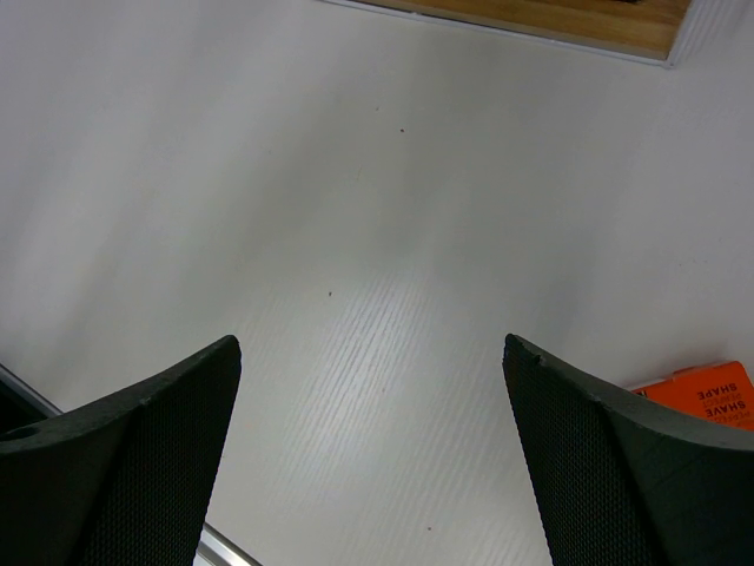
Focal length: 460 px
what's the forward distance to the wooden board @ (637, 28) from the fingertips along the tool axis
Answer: 23.9 cm
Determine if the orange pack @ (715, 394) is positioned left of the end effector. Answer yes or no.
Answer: no
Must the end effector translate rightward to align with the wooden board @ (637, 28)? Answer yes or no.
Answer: yes
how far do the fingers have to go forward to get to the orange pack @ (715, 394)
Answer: 3.4 cm
